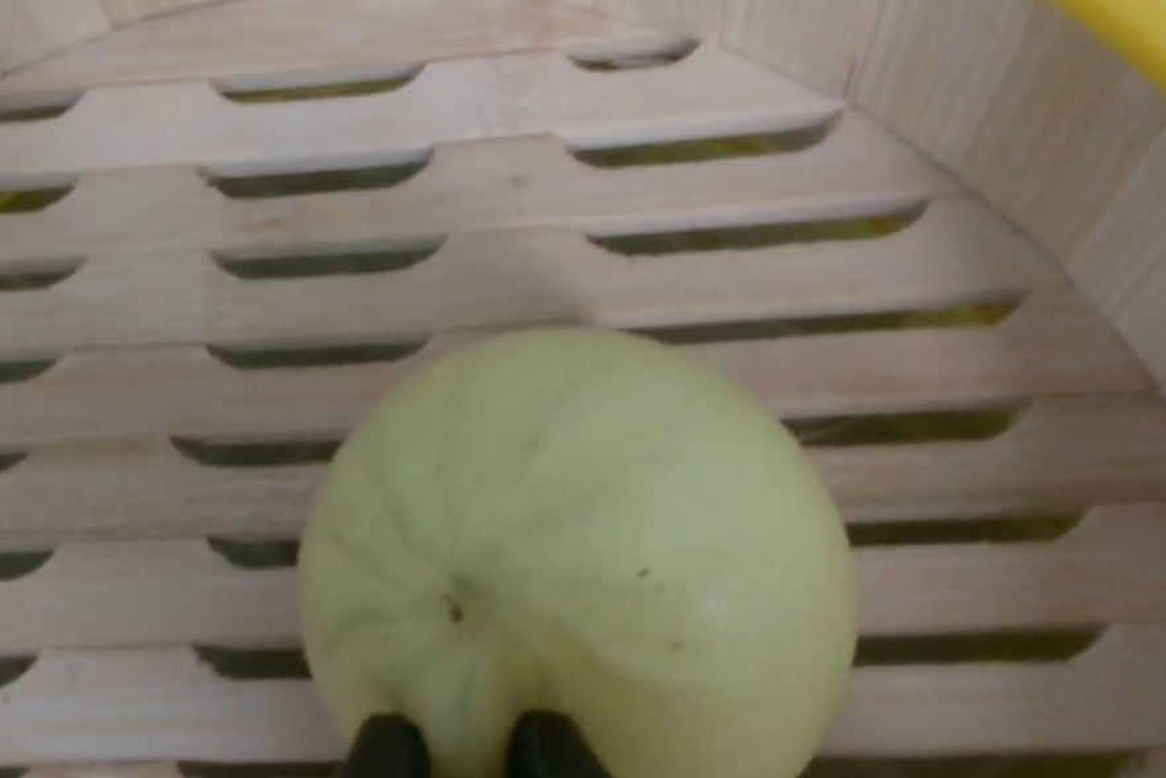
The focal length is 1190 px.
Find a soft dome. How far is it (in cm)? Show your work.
Location: (590, 554)
Opposite edges: (341, 735), (814, 466)
Size in pixels = √((814 - 341)² + (735 - 466)²) = 544 px
Physical size ≈ 5.3 cm
Distance from the camera = focal length · physical size / size in pixels = 1190 · 5.3 / 544 = 11.6 cm
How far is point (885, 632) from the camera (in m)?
0.140
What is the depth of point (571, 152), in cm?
16.8
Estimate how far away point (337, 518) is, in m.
0.121
